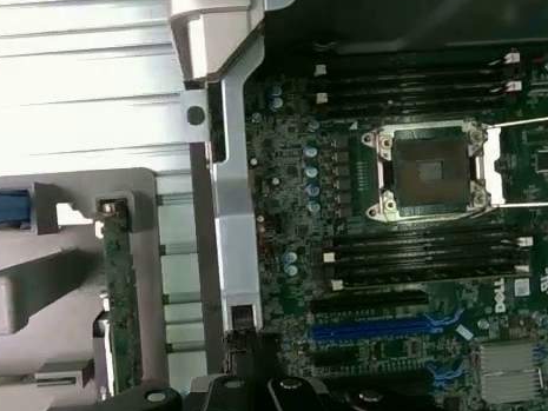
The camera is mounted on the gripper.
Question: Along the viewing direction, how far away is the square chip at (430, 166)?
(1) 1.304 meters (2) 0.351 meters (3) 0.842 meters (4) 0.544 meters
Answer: 2

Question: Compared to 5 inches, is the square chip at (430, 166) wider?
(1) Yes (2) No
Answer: 2

